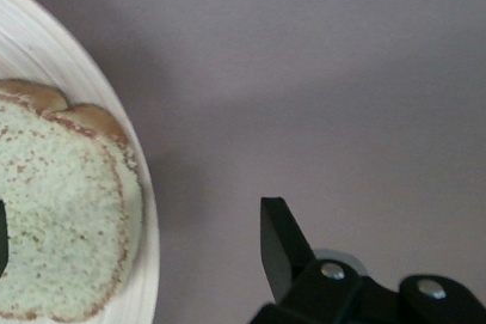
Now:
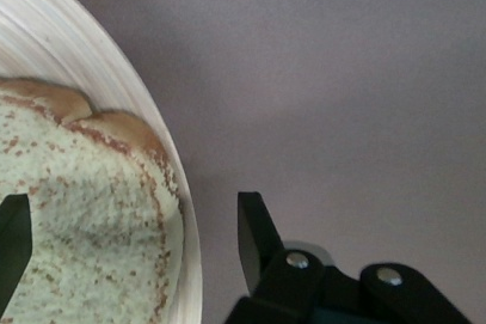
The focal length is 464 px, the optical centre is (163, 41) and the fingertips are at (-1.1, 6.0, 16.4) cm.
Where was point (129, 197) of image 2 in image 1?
[95, 172]
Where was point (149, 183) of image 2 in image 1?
[111, 161]
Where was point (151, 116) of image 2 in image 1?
[114, 108]
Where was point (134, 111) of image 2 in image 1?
[100, 104]
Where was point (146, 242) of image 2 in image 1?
[109, 207]
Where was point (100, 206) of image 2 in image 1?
[73, 179]
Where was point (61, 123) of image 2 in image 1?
[41, 115]
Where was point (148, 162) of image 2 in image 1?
[110, 144]
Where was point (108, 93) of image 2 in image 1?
[80, 91]
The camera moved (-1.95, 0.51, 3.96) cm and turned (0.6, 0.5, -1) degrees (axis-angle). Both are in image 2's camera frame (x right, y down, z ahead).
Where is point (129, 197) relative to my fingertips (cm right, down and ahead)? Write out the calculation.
Same point in image 1: (95, 172)
Lens distortion: small
With the camera's turn undone = (95, 172) rotated by (-0.6, -0.5, 1) degrees = (88, 176)
Shift in x = 88 - 129 = -41 px
Pixels from centre = 88 - 163 = -75 px
Depth = (focal length * move right - pixels from centre * move ahead) / shift = (464 * (-1.95) - (-75) * 3.96) / (-41) = (-904.8 - (-297)) / (-41) = -607.8 / (-41) = 14.8 cm
Right of the camera = (x - centre x) * depth / focal length = (129 - 163) * 14.8 / 464 = -1.1 cm
Down from the camera = (y - centre y) * depth / focal length = (197 - 41) * 14.8 / 464 = 5.0 cm
Offset = (right, down, depth) - fingertips = (-1.1, 5.0, 14.8) - (-1.1, 6.0, 16.4) = (0.0, -1.0, -1.6) cm
Between the fingers? maybe
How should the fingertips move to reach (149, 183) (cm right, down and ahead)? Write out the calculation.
Same point in image 1: (111, 161)
Lens distortion: small
With the camera's turn undone = (111, 161) rotated by (-0.6, -0.5, 1) degrees = (105, 165)
Shift in x = 105 - 149 = -44 px
Pixels from centre = 105 - 163 = -58 px
Depth = (focal length * move right - pixels from centre * move ahead) / shift = (464 * (-1.95) - (-58) * 3.96) / (-44) = (-904.8 - (-229.68)) / (-44) = -675.12 / (-44) = 15.3 cm
Right of the camera = (x - centre x) * depth / focal length = (149 - 163) * 15.3 / 464 = -0.5 cm
Down from the camera = (y - centre y) * depth / focal length = (183 - 41) * 15.3 / 464 = 4.7 cm
Offset = (right, down, depth) - fingertips = (-0.5, 4.7, 15.3) - (-1.1, 6.0, 16.4) = (0.6, -1.3, -1.1) cm
Between the fingers? maybe
